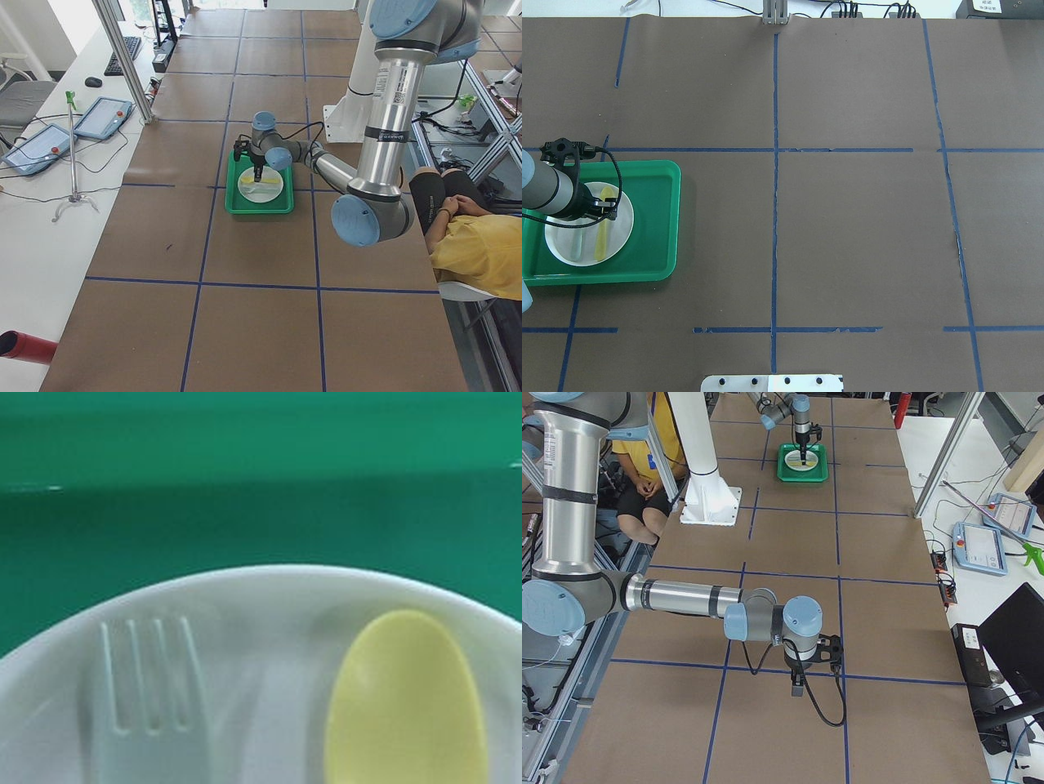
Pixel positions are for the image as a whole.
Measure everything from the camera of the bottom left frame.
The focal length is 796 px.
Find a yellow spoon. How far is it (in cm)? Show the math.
Location: (407, 742)
Edges: (324, 765), (488, 765)
Size in the image = 488 − 324 = 164 px
Physical size ≈ 3.3 cm
Distance = focal length × physical size / size in the image = 796 × 3.3 / 164 = 16.0 cm
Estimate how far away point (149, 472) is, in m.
0.171
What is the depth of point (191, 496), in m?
0.176
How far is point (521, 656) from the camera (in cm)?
16.0
